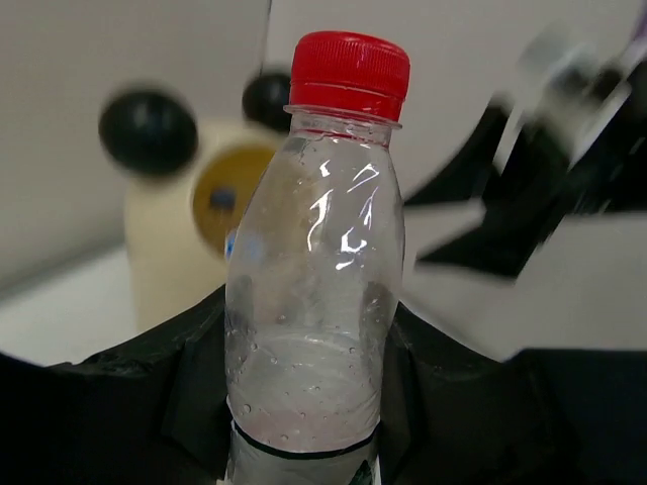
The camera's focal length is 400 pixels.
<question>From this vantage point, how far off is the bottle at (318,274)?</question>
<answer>approximately 9.1cm</answer>
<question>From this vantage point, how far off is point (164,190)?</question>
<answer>approximately 32.0cm</answer>
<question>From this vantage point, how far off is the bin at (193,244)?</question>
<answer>approximately 32.0cm</answer>
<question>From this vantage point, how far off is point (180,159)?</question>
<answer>approximately 29.7cm</answer>
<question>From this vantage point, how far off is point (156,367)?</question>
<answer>approximately 6.8cm</answer>
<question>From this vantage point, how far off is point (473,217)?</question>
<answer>approximately 61.1cm</answer>
